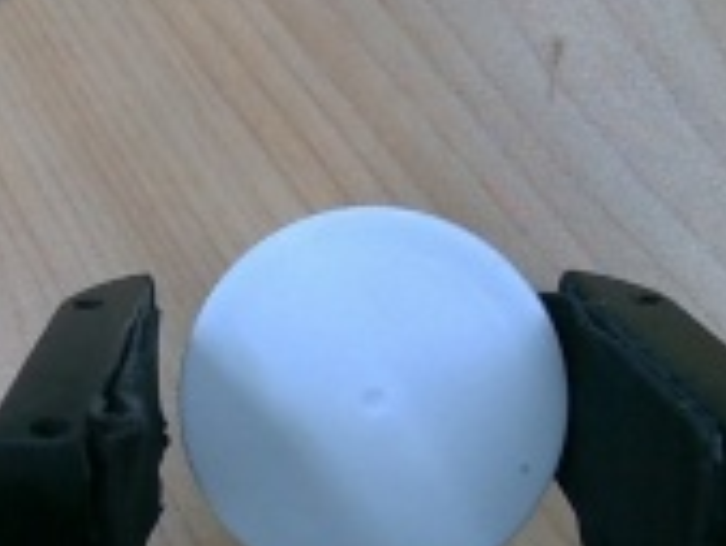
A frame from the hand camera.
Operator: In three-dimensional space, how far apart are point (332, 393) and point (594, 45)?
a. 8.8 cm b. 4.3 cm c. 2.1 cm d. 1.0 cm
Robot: a. 8.8 cm
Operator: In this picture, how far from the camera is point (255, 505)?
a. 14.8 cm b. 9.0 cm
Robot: b. 9.0 cm
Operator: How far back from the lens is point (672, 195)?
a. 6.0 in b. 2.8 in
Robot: a. 6.0 in
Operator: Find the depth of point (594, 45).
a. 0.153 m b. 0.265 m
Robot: a. 0.153 m
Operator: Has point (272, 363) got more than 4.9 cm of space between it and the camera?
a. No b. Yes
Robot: b. Yes
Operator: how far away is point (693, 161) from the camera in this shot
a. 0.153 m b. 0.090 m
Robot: a. 0.153 m
